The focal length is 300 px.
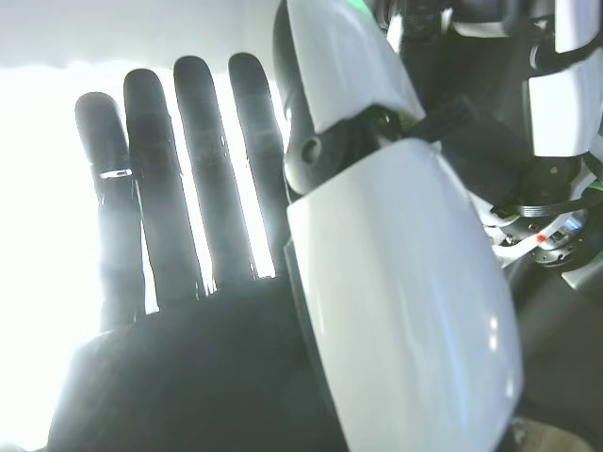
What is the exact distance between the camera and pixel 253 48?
1.126 feet

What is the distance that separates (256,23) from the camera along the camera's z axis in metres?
0.33

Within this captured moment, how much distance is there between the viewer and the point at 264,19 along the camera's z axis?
13.07 inches

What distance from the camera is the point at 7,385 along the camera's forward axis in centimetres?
35.2
